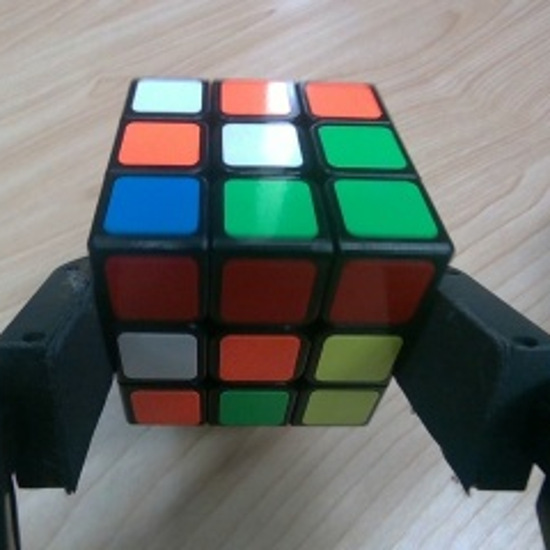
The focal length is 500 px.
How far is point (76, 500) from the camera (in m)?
0.14
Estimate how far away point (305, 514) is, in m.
0.14
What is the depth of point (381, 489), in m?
0.14
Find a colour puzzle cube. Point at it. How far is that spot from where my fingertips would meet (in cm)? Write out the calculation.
Where the fingertips would meet: at (251, 308), depth ≈ 11.4 cm
Colour puzzle cube: at (271, 244), depth ≈ 7.4 cm
Ahead = object depth − fingertip depth = 7.4 − 11.4 = -4.0 cm
Right of the fingertips ≈ 0.0 cm
Down from the fingertips ≈ -1.2 cm
Distance = √(ahead² + right² + down²) = √((-4.0)² + 0.0² + (-1.2)²) = 4.2 cm
